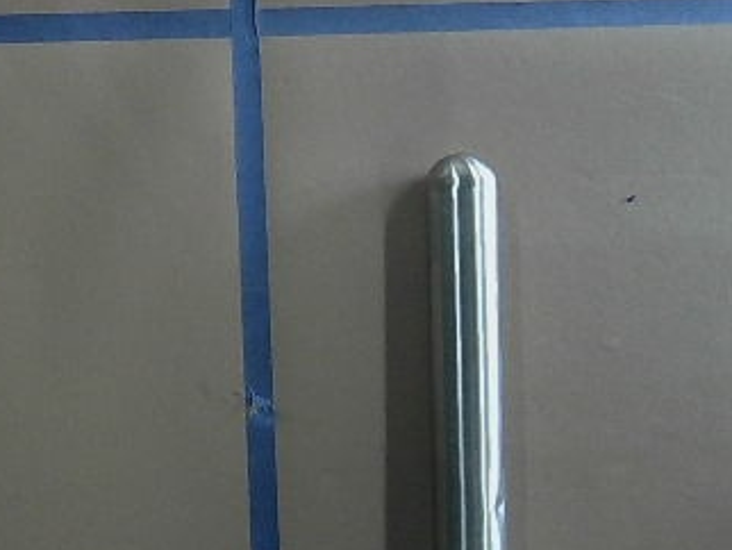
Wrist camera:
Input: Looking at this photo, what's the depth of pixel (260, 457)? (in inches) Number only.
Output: 14.6
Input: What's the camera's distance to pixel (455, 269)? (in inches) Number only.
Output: 14.4
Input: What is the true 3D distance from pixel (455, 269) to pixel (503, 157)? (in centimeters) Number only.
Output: 4.6
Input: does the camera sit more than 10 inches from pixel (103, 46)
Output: yes
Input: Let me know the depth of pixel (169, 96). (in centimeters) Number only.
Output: 35.4
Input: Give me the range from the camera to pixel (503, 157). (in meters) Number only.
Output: 0.381
